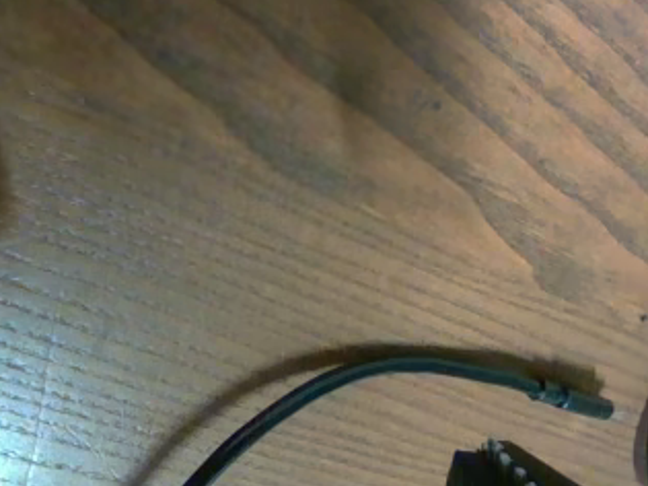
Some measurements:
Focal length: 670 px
- How distant is the surface at column 190, row 68 from the surface at column 101, row 359 in m? Number only.
= 0.062
- Report the depth value at the surface at column 101, row 359. (Unit: m) Number only.
= 0.134
- camera to the surface at column 122, row 227 longer than camera to the surface at column 389, row 141?
= no
- The surface at column 241, row 431 closer than 0.32 m to the lens?
= yes
- In this picture, how far from the camera is the surface at column 348, row 217 in m? Number only.
= 0.152
- Checking: how far is the surface at column 126, row 359 from the surface at column 122, row 227 in m? Number only.
= 0.029
